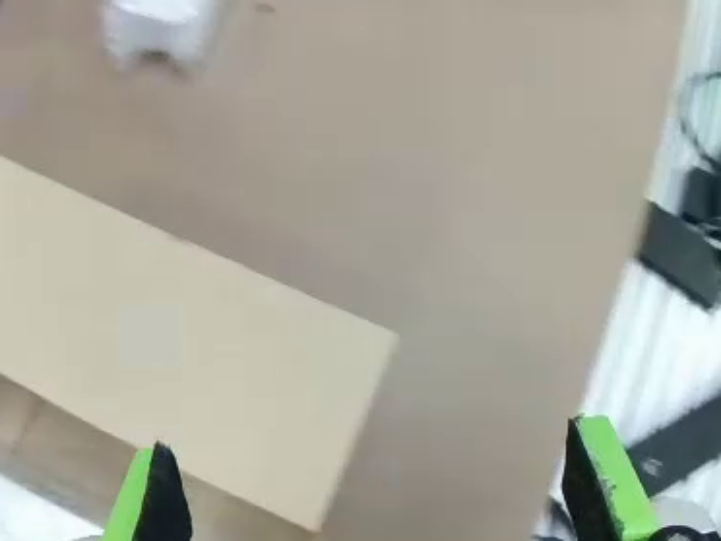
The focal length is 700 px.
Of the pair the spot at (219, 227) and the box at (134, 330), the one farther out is the spot at (219, 227).
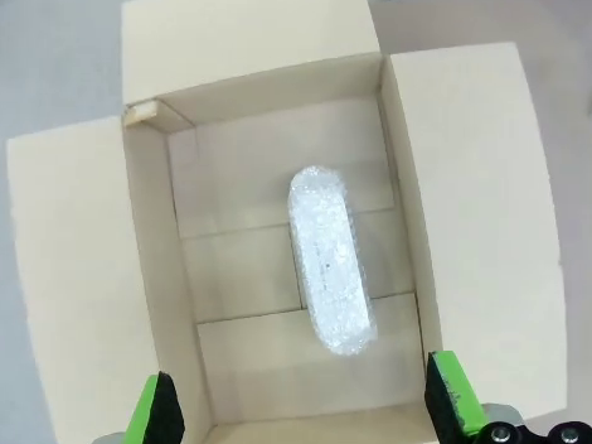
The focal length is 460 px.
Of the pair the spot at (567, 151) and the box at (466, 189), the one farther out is the spot at (567, 151).
